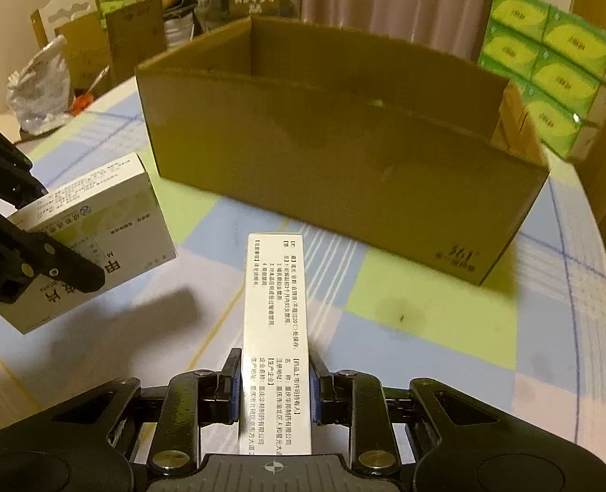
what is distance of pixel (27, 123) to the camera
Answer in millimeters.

861 mm

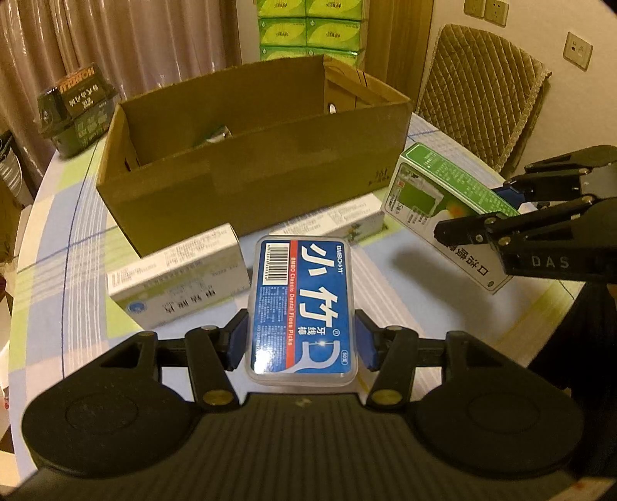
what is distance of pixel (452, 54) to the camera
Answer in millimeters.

704 mm

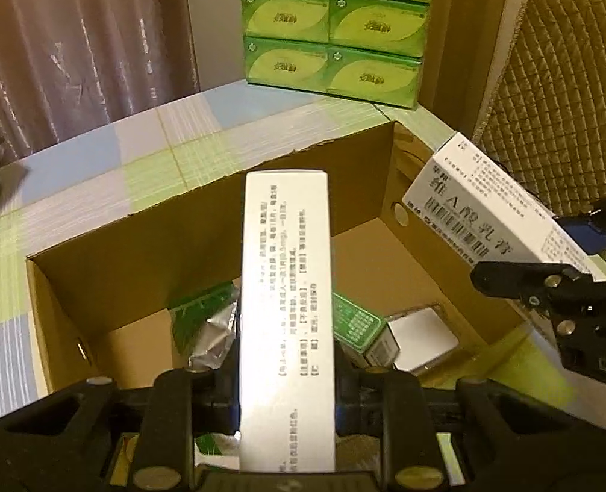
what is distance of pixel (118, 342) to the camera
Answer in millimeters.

384 mm

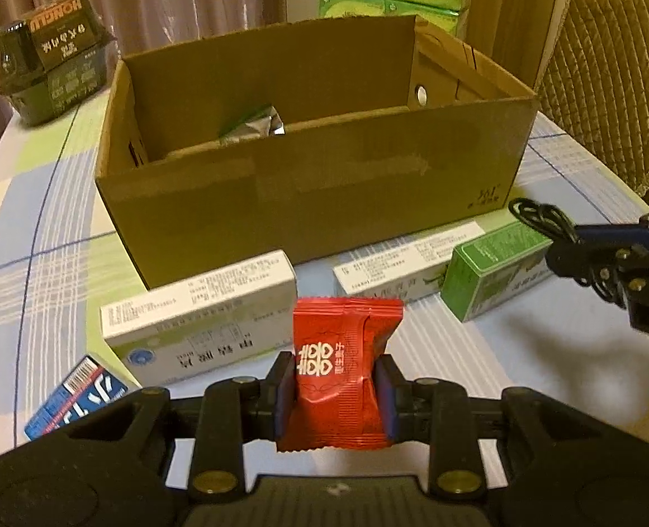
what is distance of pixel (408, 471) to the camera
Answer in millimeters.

229 mm

